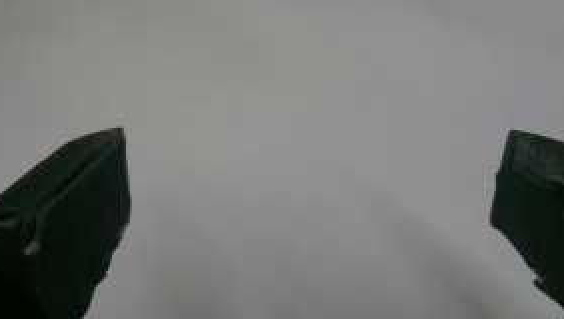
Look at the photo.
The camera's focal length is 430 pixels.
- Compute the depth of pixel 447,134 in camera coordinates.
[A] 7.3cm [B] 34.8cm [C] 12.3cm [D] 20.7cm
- D
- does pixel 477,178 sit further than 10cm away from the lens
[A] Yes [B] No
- A
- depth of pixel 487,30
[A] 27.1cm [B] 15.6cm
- A
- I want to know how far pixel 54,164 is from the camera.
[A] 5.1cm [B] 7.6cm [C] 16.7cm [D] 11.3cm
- B
